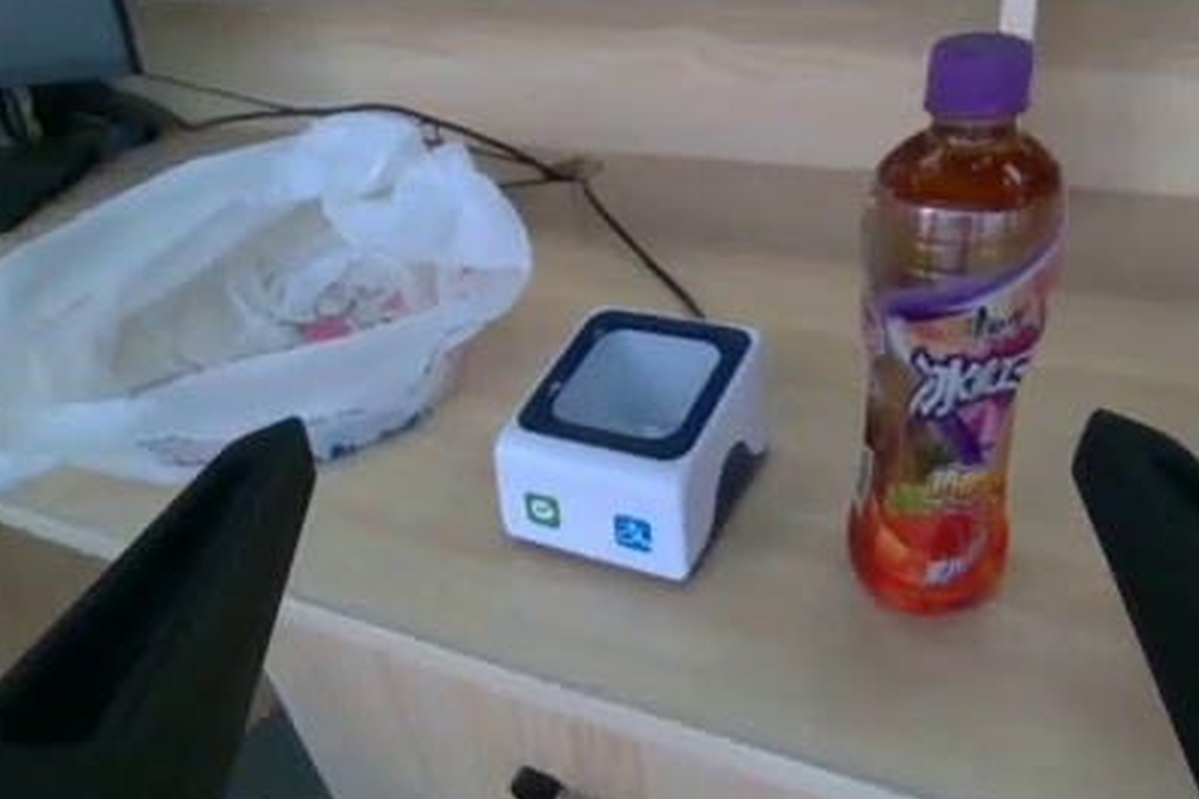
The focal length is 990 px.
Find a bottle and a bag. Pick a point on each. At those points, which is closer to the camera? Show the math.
Bottle: pixel (967, 198), depth ≈ 28.7 cm
Bag: pixel (274, 289), depth ≈ 68.0 cm
Depths: 28.7 < 68.0
Closer: bottle
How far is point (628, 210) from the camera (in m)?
0.731
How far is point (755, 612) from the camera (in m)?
0.420
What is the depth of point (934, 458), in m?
0.355
